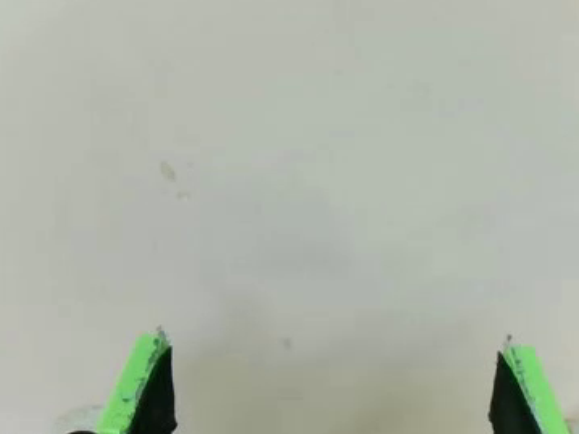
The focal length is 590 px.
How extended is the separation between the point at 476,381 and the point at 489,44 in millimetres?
146

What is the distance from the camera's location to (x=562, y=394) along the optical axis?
224 mm

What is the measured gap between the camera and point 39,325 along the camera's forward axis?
0.870 feet

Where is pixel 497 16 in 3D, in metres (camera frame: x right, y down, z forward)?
(0.093, -0.090, 0.241)

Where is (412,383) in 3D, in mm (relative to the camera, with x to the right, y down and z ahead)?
(51, 70, 235)

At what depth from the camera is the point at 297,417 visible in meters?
0.242

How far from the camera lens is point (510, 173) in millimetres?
235

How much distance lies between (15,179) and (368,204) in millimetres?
175

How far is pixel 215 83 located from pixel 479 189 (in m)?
0.126

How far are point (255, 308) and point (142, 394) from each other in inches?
5.36

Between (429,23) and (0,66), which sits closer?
(429,23)

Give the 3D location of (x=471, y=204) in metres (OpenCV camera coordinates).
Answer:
(0.076, -0.005, 0.237)

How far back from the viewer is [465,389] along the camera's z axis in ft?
0.759

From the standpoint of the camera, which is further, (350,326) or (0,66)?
(0,66)

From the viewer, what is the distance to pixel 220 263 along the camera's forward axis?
253mm

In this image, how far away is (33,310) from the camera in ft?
0.874

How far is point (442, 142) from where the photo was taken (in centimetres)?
24.1

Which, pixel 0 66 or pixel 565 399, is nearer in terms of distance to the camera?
pixel 565 399

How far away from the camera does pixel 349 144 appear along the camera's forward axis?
0.812 feet

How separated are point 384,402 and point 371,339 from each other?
28 mm

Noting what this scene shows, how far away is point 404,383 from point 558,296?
2.97 inches
